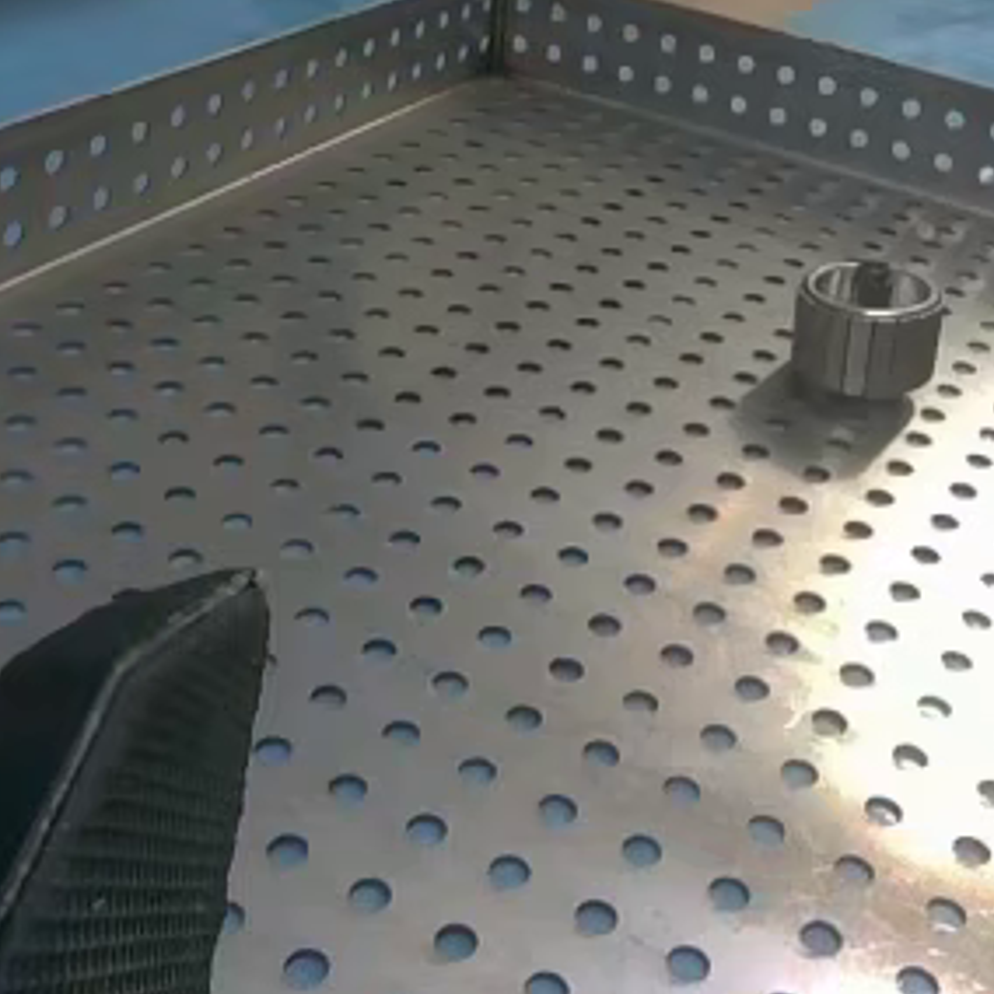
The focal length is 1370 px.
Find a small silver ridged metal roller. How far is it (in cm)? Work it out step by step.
Location: (866, 320)
Edge pixels: (796, 330), (939, 330)
Apparent span = 939 - 796 = 143 px
Real span ≈ 3.4 cm
Distance = focal length · real span / apparent span = 1370 · 3.4 / 143 = 32.6 cm
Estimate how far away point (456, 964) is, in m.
0.189
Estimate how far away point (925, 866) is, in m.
0.214
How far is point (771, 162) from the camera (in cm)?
46.0
